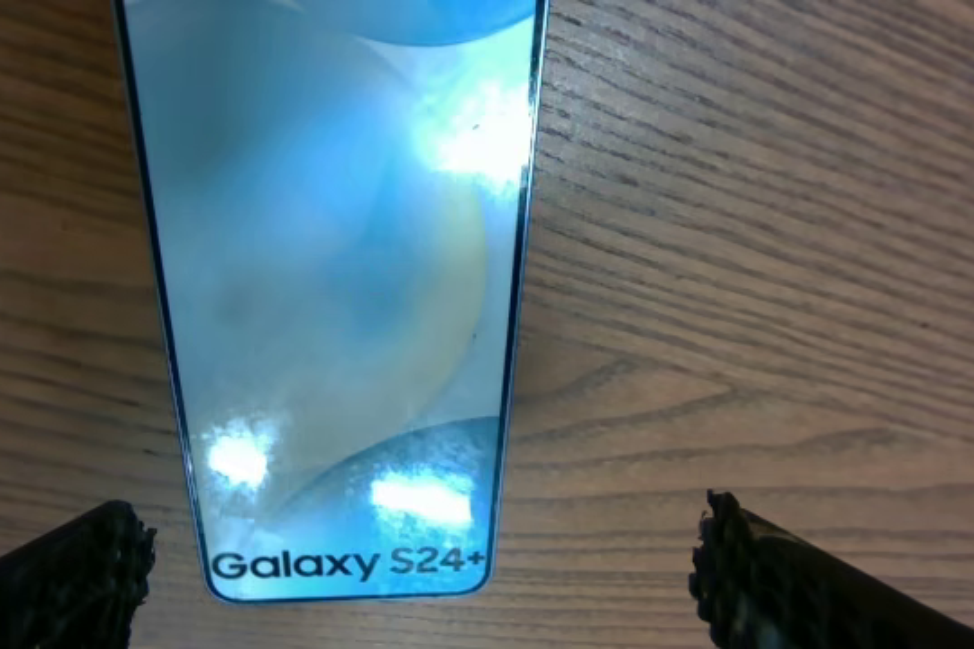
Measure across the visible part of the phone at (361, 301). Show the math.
Physical span: about 7.3 cm
Edge pixels: (161, 301), (518, 301)
Span in the image = 518 - 161 = 357 px
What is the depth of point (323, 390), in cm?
12.8
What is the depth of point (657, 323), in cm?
14.3
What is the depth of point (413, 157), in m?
0.11
